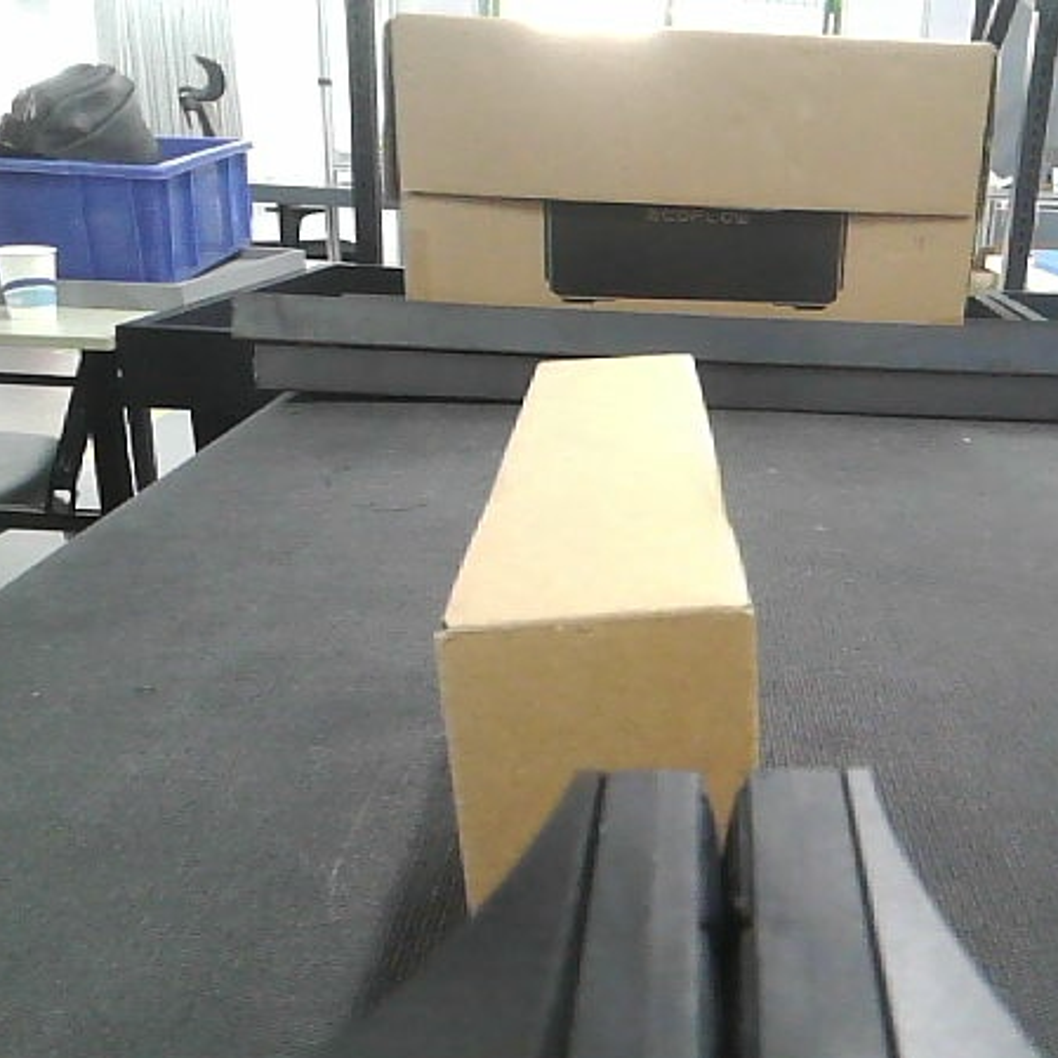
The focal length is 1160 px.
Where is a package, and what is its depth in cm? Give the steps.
Pixel: (599, 590)
Edge pixels: (436, 646), (751, 605)
Size in the image = √((751 - 436)² + (646 - 605)²) = 318 px
Physical size ≈ 6.4 cm
Distance = focal length × physical size / size in the image = 1160 × 6.4 / 318 = 23.3 cm
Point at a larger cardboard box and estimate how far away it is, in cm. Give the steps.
Pixel: (693, 168)
Edge pixels: (397, 157), (981, 186)
Size in the image = √((981 - 397)² + (186 - 157)²) = 585 px
Physical size ≈ 47.0 cm
Distance = focal length × physical size / size in the image = 1160 × 47.0 / 585 = 93.2 cm
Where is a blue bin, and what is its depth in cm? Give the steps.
Pixel: (116, 203)
Edge pixels: (113, 163), (113, 281)
Size in the image = 281 - 163 = 118 px
Physical size ≈ 15.2 cm
Distance = focal length × physical size / size in the image = 1160 × 15.2 / 118 = 149.4 cm
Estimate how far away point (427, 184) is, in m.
0.93
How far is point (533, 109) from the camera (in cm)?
91.0
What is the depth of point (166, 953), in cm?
33.5
